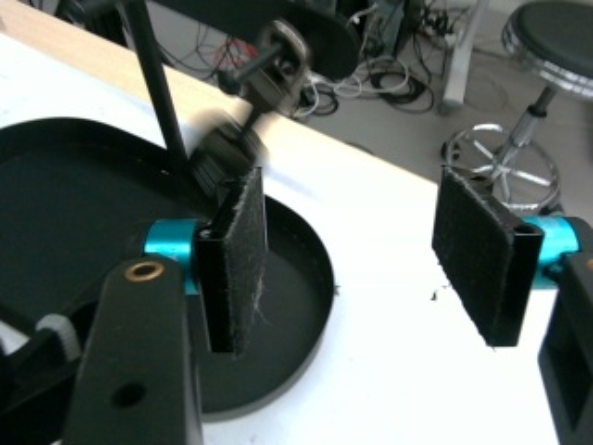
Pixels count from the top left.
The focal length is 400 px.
> How far is the spot at (516, 247) from me, looking through this camera (millimeters)? Write numbers in words.
Seventy-six millimetres.
> Report the depth value at the spot at (112, 86). (Unit: millimeters) Write numbers in words.
Three hundred ninety-nine millimetres.
> Depth estimate for the spot at (154, 160), please. (Unit: millimeters) Write numbers in words.
Three hundred twenty-five millimetres.
